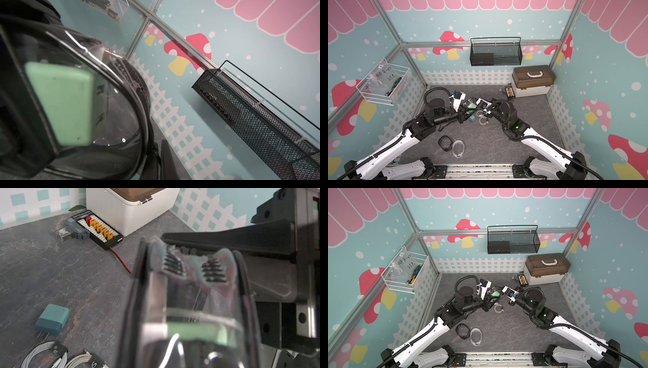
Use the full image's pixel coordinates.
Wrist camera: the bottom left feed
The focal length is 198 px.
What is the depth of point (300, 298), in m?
0.11
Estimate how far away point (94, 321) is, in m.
0.43
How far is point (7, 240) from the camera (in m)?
0.47
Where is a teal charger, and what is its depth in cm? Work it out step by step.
Pixel: (52, 319)
Endpoints: (41, 314), (65, 325)
Size in pixels = √((65 - 41)² + (325 - 314)²) = 26 px
Physical size ≈ 4.8 cm
Distance = focal length × physical size / size in pixels = 198 × 4.8 / 26 = 36.6 cm
